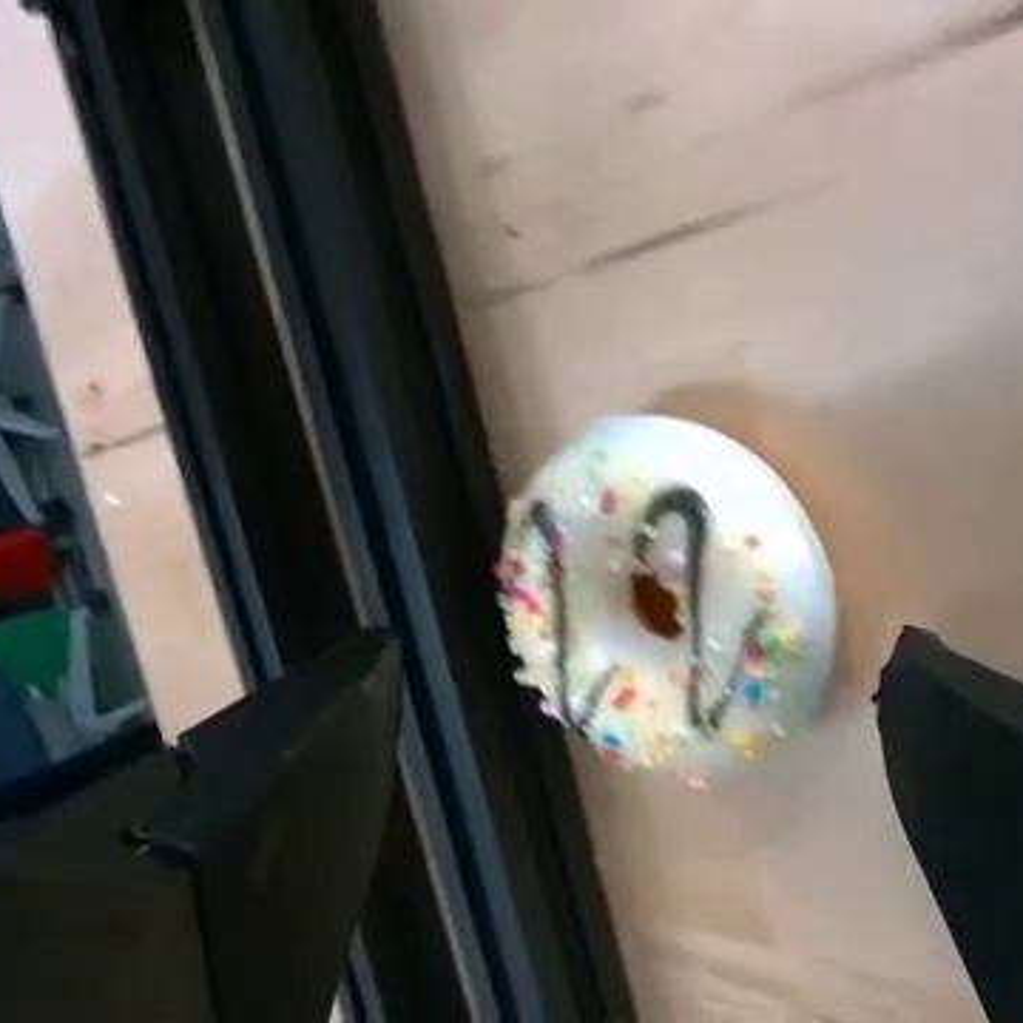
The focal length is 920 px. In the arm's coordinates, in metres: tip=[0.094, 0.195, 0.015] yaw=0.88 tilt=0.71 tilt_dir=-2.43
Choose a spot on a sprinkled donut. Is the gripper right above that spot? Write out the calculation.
Sprinkled donut: at (666, 581)
Going straight down, the gripper lands at: (713, 649)
Offset right in the image ≈ -0.009 m
Offset up in the image ≈ 0.007 m
Image right, in the arm's axes = (cos(yaw), sin(yaw)) = (cos(0.88), sin(0.88)) = (0.637, 0.771)
Image up, in the arm's axes = (-sin(yaw), cos(yaw)) = (-0.771, 0.637)
Move = offset right * image right + offset up * image up = -0.009 * (0.637, 0.771) + 0.007 * (-0.771, 0.637) = (-0.011, -0.002) m
Target = tip + move = (0.094, 0.195) + (-0.011, -0.002) = (0.083, 0.193) m
Length of the move = sqrt((-0.011)^2 + (-0.002)^2) = 0.011 m
Lined up (within 0.02 m)? 0.011 < 0.02, so yes
